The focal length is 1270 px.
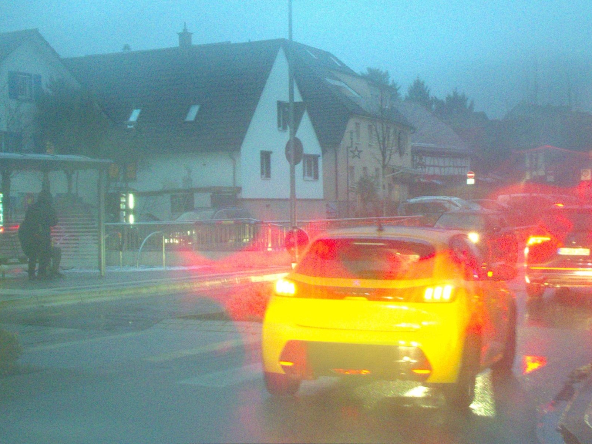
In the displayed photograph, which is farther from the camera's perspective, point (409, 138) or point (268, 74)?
point (268, 74)

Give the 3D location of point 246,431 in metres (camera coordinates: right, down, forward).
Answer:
(-0.36, 1.50, 9.13)

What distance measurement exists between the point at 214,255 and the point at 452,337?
20.3 meters

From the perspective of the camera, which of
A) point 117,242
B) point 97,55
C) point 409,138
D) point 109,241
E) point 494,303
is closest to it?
point 494,303

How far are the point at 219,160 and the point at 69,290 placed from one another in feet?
125

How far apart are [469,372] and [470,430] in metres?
0.58

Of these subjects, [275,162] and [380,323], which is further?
[275,162]

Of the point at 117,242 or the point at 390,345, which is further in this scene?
the point at 117,242

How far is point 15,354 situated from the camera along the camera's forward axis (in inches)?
437

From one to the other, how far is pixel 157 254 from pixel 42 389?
782 inches

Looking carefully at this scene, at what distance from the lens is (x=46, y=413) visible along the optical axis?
9646mm

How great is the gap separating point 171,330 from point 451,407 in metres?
7.00

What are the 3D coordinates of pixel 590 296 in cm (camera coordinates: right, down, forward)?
(485, 121, 2095)

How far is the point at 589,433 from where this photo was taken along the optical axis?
29.2ft

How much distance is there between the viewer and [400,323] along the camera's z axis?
31.5ft

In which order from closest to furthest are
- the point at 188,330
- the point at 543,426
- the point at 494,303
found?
the point at 543,426 < the point at 494,303 < the point at 188,330

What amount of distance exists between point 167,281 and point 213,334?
723 cm

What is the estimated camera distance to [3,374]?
10.9 metres

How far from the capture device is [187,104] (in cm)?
6083

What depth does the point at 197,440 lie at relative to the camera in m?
8.62

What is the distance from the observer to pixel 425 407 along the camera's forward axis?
31.3 ft

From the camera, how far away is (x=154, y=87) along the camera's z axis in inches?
2468

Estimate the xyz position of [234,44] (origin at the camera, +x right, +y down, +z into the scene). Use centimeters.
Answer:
(-302, -870, 6240)
